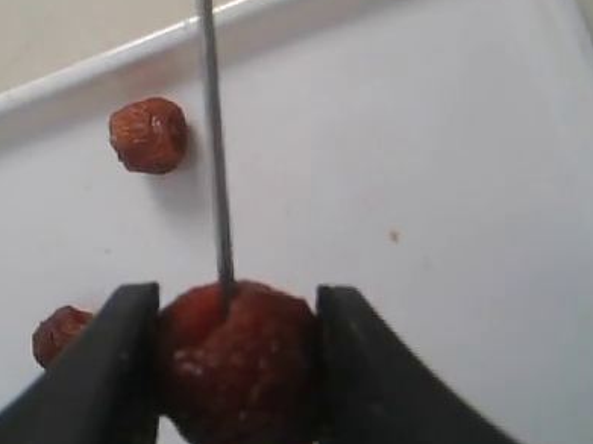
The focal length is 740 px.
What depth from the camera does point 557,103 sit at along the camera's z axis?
0.239 m

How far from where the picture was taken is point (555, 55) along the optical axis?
23.7 cm

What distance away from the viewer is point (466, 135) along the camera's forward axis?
243mm

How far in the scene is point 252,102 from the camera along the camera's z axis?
9.82 inches

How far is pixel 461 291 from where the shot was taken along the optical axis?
0.820ft

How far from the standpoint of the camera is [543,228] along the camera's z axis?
0.244m

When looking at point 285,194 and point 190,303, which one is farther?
point 285,194

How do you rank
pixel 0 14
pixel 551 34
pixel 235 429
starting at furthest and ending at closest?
pixel 0 14
pixel 551 34
pixel 235 429

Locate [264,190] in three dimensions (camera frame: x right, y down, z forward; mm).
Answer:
(-11, -11, 253)

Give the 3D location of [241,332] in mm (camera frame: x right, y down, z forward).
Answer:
(-8, 15, 105)

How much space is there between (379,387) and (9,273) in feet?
0.694

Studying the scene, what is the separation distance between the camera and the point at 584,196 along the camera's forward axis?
0.242 m

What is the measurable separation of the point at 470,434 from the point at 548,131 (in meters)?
0.178

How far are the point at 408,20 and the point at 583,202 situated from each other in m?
0.078

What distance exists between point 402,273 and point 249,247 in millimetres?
51

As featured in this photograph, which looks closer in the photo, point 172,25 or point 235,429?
point 235,429

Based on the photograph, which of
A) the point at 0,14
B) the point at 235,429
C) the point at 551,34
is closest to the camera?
the point at 235,429

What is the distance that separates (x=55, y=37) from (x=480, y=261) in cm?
16.4

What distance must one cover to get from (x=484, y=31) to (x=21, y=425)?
201 millimetres

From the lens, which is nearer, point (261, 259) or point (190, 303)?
point (190, 303)

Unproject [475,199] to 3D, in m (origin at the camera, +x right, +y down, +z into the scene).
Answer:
(0.057, -0.008, 0.246)

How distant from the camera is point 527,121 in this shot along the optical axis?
0.241 m

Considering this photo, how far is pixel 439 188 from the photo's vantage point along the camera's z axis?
246 millimetres
